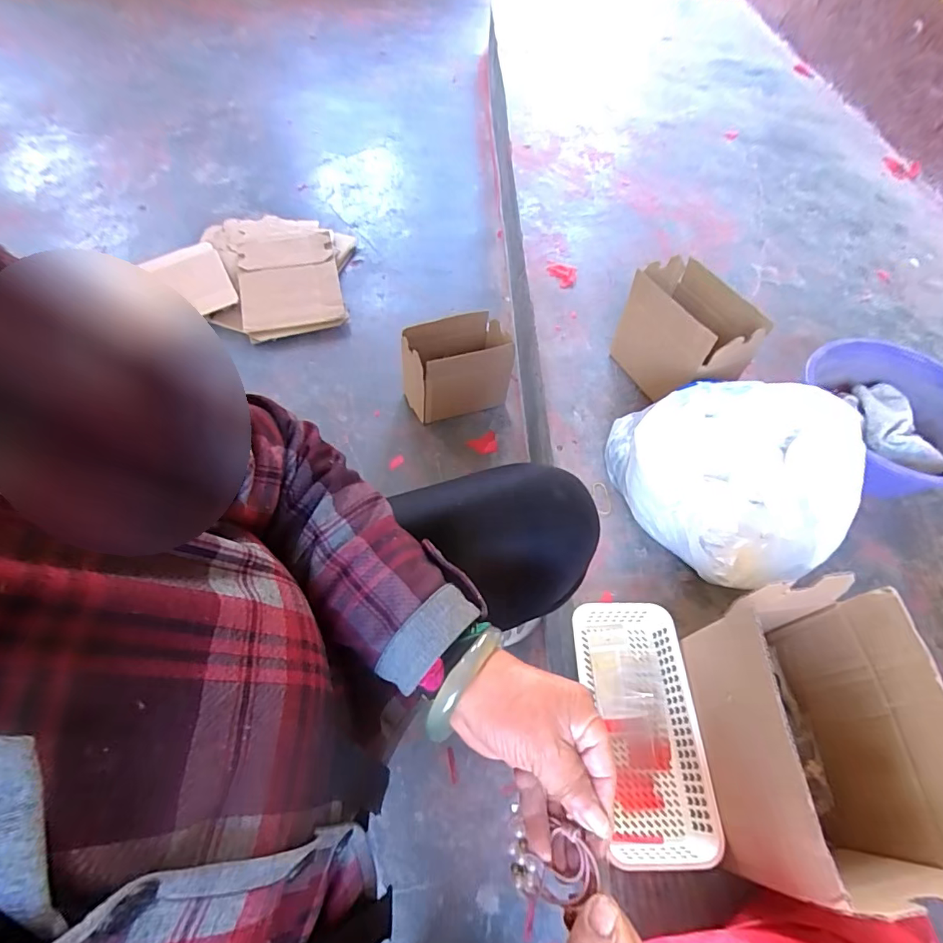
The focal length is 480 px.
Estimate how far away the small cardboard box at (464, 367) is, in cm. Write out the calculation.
Edge pixels: (402, 367), (513, 367)
Actual size ~ 23.7 cm
Apparent size = 513 - 402 = 111 px
Distance from the camera = focal length * actual size / apparent size = 480 * 23.7 / 111 = 102.5 cm
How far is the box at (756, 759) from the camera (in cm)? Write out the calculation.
Edge pixels: (832, 574), (835, 911)
Actual size ~ 33.4 cm
Apparent size = sqrt((835 - 832)**2 + (911 - 574)**2) = 337 px
Distance from the camera = focal length * actual size / apparent size = 480 * 33.4 / 337 = 47.6 cm
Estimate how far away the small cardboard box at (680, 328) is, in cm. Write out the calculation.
Edge pixels: (635, 272), (749, 365)
Actual size ~ 25.3 cm
Apparent size = sqrt((749 - 635)**2 + (365 - 272)**2) = 147 px
Distance from the camera = focal length * actual size / apparent size = 480 * 25.3 / 147 = 82.6 cm
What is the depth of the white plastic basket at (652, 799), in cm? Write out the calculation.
Edge pixels: (625, 602), (671, 871)
Actual size ~ 32.6 cm
Apparent size = sqrt((671 - 625)**2 + (871 - 602)**2) = 273 px
Distance from the camera = focal length * actual size / apparent size = 480 * 32.6 / 273 = 57.3 cm
